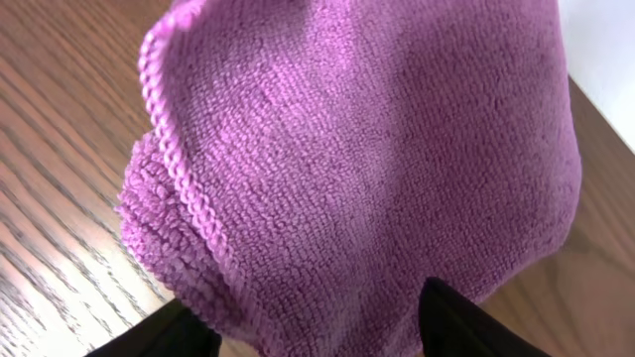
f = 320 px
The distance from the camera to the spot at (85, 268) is 174 mm.
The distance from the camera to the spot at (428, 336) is 89 mm.
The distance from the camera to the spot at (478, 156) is 110 mm.
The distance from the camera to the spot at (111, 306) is 175 mm.
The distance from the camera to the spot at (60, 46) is 179 mm.
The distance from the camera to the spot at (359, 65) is 107 mm.
